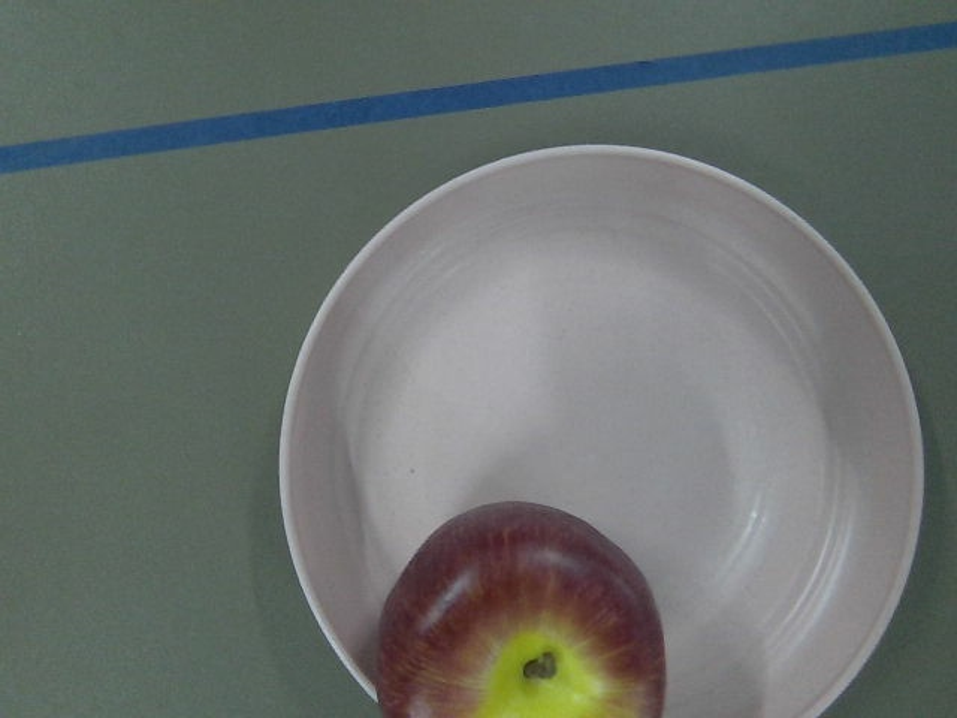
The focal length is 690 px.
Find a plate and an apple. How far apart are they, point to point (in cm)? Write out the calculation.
Plate: at (609, 335), depth: about 24.1 cm
Apple: at (519, 614), depth: about 16.6 cm
Difference across the image: about 7.8 cm
Depth difference = 24.1 - 16.6 = 7.5 cm
Straight-line distance = sqrt(difference across the image^2 + depth difference^2) = sqrt(7.8^2 + 7.5^2) = 10.8 cm
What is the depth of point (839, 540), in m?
0.228
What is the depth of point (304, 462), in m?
0.218
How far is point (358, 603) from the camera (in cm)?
22.0
